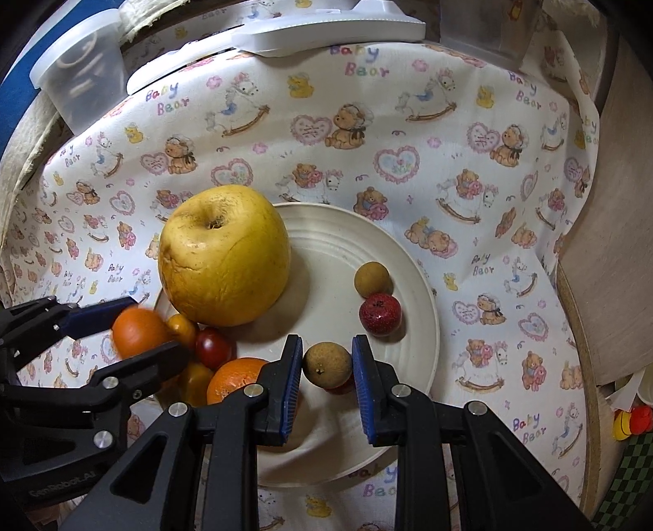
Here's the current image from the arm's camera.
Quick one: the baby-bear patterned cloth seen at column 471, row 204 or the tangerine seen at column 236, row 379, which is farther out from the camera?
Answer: the baby-bear patterned cloth
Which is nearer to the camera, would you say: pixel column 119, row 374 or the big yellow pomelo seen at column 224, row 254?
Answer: pixel column 119, row 374
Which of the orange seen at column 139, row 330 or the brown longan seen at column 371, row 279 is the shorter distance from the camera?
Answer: the orange
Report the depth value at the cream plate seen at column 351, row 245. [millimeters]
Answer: 190 mm
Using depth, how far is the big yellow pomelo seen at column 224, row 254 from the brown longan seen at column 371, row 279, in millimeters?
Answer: 93 mm
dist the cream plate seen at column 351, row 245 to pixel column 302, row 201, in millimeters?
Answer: 60 mm
